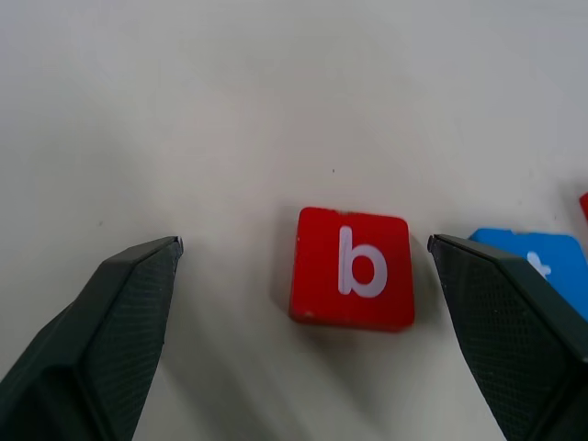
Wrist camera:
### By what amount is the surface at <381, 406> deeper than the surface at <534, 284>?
About 2.6 centimetres

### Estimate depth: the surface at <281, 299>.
About 10.6 centimetres

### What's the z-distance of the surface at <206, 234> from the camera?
About 11.4 centimetres

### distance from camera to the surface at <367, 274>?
About 9.9 centimetres

